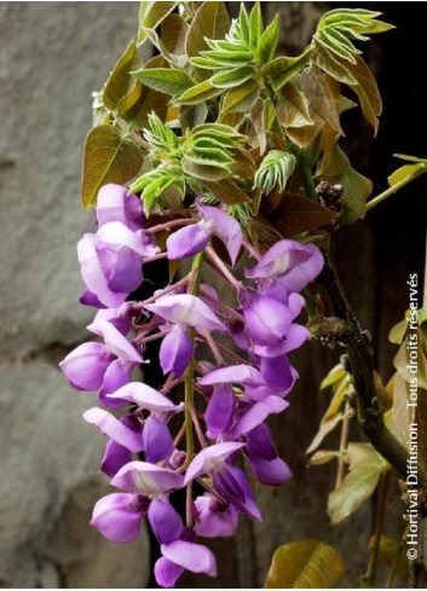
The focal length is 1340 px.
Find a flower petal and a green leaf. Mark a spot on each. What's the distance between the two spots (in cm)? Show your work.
Flower petal: pixel (186, 312), depth ~ 48.6 cm
Green leaf: pixel (353, 81), depth ~ 52.8 cm
Difference in the image plane ~ 11.1 cm
Depth difference = 52.8 - 48.6 = 4.2 cm
Distance = sqrt(difference in the image plane**2 + depth difference**2) = sqrt(11.1**2 + 4.2**2) = 11.9 cm
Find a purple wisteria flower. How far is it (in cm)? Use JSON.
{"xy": [213, 376], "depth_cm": 49.7}
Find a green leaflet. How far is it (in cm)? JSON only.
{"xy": [108, 161], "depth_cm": 54.8}
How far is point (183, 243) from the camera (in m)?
0.493
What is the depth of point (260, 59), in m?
0.514
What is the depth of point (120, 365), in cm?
50.6
